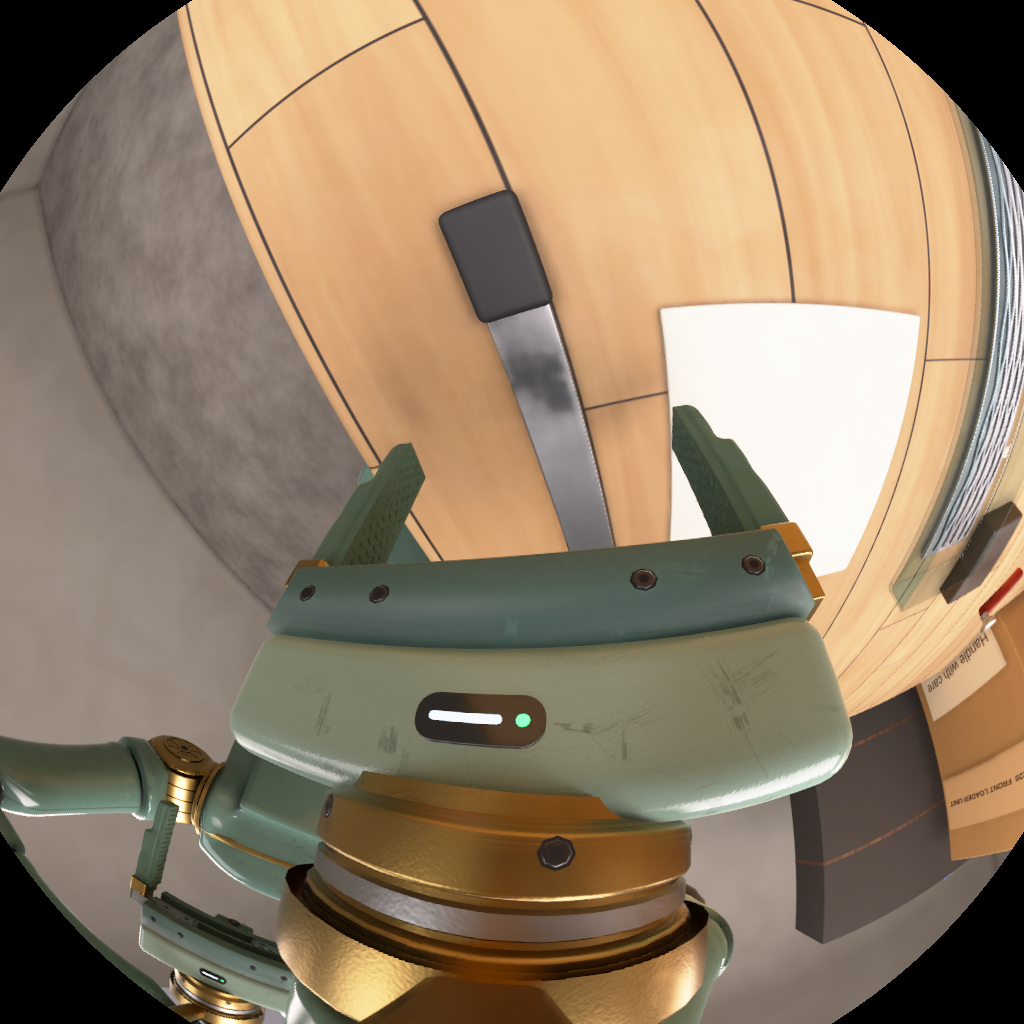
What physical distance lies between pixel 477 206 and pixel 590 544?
0.645 ft

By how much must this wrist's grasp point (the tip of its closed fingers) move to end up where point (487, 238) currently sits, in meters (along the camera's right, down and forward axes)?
(-0.022, -0.080, -0.033)

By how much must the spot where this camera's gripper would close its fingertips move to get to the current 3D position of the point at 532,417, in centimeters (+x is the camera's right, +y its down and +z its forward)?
(-0.2, -1.7, 2.6)

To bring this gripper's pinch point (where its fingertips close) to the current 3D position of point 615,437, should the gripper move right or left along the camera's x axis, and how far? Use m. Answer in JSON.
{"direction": "right", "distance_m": 0.042}

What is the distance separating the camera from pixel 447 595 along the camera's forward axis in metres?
0.065

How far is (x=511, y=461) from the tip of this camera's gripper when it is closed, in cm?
5.0

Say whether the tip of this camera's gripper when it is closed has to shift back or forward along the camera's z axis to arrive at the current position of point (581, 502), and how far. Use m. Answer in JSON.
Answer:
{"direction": "forward", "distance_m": 0.058}

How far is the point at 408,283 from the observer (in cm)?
13.8

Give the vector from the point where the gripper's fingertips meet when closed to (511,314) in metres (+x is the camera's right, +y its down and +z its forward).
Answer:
(-0.012, -0.055, -0.010)

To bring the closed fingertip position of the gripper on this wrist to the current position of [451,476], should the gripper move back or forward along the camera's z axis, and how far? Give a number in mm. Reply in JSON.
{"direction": "forward", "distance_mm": 59}

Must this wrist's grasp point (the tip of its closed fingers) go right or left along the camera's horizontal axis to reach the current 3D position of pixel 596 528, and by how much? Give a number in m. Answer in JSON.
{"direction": "right", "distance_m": 0.040}

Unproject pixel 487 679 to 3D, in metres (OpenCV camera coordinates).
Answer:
(-0.004, 0.025, 0.050)

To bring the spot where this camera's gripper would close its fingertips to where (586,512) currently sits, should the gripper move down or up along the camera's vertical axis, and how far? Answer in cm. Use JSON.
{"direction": "down", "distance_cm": 3.0}

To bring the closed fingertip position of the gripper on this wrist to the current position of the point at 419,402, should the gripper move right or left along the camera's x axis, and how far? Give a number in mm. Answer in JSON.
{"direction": "left", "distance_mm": 60}

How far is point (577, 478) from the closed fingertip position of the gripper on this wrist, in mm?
54

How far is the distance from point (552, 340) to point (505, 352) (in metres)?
0.022

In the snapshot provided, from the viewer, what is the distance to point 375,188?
4.21 inches

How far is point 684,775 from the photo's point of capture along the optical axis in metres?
0.032

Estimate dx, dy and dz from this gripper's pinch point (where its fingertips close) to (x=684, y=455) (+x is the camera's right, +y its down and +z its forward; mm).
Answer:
(53, 8, -24)
